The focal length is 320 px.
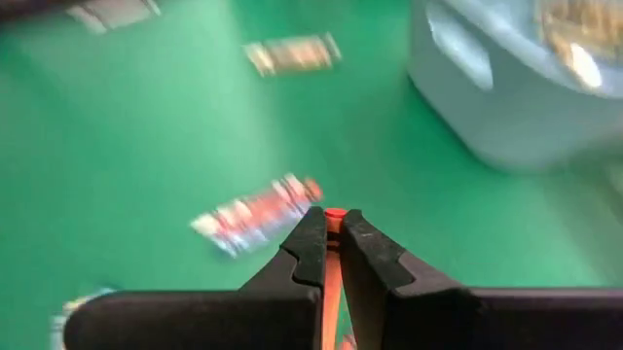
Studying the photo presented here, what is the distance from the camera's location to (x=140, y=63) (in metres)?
0.35

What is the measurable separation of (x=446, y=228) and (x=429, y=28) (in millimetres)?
144

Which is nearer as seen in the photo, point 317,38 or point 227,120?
point 227,120

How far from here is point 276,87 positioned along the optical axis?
31.1 centimetres

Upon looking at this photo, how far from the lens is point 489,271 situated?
0.722 feet

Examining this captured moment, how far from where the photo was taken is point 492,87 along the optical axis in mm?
192

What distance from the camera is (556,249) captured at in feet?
0.73

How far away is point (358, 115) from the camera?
287 millimetres

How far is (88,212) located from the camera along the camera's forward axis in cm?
27.1

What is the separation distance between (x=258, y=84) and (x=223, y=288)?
0.19m

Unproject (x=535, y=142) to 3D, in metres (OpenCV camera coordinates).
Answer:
(0.154, -0.020, 0.214)

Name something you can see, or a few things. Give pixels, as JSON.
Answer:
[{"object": "orange-red crayon", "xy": [332, 272]}]

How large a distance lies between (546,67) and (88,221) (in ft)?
1.11

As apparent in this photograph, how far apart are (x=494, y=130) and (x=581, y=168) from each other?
0.09m

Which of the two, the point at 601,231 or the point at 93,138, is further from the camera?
the point at 93,138

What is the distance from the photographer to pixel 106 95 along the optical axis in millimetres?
329

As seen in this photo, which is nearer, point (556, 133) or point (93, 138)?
point (556, 133)

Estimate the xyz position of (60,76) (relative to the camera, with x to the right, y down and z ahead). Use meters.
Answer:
(-0.278, -0.107, 0.350)
